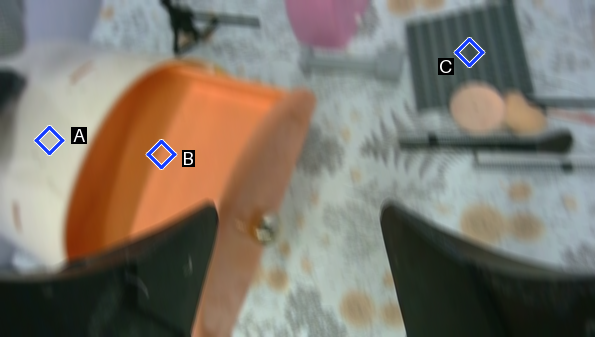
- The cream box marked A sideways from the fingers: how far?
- It's 171 mm to the left.
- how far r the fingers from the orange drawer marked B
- Around 170 mm, I'd say.
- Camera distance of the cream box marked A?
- Depth: 205 mm.
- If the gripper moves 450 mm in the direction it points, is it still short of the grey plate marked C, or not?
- Nope.
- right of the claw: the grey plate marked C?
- Yep.
